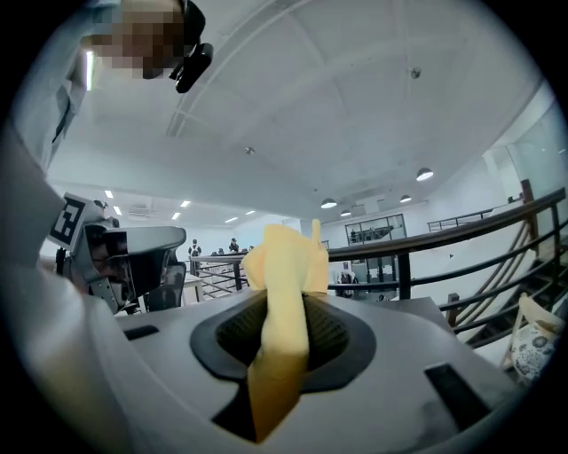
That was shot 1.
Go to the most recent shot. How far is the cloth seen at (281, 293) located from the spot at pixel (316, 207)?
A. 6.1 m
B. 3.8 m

A. 6.1 m

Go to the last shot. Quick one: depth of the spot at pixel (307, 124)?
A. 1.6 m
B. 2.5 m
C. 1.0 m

B. 2.5 m

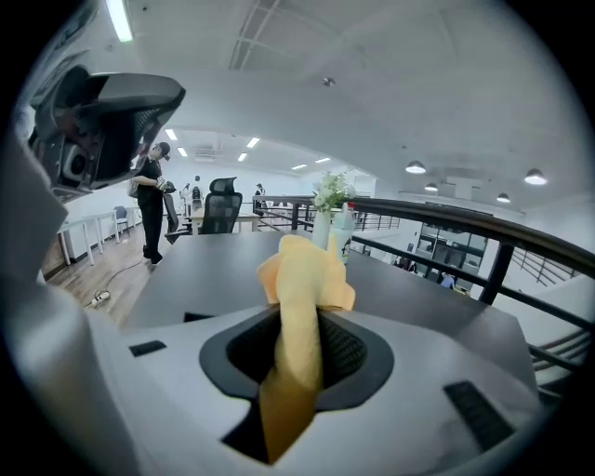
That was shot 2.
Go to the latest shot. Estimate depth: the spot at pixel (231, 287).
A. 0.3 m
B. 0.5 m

A. 0.3 m

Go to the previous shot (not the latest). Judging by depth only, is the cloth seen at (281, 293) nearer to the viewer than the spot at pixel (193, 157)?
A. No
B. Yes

B. Yes

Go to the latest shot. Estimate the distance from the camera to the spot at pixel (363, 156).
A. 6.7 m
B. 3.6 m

B. 3.6 m

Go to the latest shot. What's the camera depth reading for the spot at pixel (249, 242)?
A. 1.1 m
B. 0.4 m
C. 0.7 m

C. 0.7 m

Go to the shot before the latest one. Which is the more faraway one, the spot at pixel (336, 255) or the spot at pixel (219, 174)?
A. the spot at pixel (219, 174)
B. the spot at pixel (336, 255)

A. the spot at pixel (219, 174)

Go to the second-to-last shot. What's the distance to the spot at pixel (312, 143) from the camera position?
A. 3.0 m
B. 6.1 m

A. 3.0 m

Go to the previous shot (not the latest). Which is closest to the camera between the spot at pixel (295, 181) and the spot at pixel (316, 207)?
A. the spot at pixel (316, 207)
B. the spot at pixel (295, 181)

B. the spot at pixel (295, 181)

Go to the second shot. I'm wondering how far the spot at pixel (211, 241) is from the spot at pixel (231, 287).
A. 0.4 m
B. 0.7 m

A. 0.4 m

